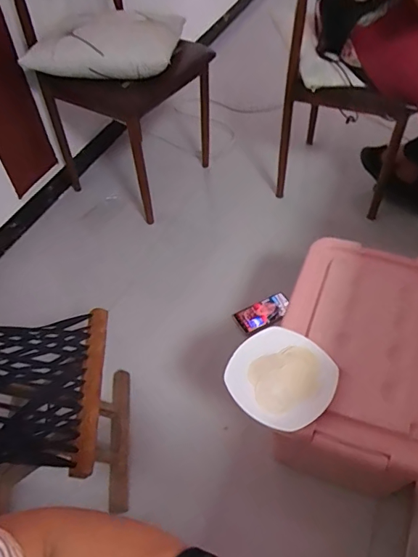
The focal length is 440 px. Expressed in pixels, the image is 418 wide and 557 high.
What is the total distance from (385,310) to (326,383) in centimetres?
22.2

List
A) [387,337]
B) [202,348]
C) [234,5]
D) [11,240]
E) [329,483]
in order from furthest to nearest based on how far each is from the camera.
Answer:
[234,5], [11,240], [202,348], [329,483], [387,337]

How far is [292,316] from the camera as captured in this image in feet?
2.83

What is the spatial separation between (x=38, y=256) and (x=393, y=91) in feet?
3.87

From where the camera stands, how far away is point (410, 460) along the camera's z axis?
0.68 m

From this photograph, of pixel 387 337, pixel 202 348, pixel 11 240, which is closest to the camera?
pixel 387 337

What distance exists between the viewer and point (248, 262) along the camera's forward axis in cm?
159.5

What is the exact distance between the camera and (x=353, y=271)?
3.023 ft

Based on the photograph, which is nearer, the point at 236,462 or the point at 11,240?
the point at 236,462

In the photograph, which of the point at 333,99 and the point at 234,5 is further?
the point at 234,5

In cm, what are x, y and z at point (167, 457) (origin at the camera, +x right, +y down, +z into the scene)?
(-9.4, 41.4, 101.8)

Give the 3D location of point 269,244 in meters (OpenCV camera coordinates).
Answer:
(0.220, -0.122, 1.585)

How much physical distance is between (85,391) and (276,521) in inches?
20.05

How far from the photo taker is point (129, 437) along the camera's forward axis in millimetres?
990

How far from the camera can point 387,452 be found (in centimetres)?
69.6

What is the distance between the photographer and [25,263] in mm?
1486

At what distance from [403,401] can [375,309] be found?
192 mm

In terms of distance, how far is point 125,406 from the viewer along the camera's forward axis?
101.7 centimetres

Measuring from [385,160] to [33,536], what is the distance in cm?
122.2

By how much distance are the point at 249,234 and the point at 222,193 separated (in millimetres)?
175

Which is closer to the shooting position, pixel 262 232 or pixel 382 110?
pixel 382 110

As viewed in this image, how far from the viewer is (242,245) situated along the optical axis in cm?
161.7

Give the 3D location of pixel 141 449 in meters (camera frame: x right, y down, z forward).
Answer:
(-0.155, 0.397, 1.025)
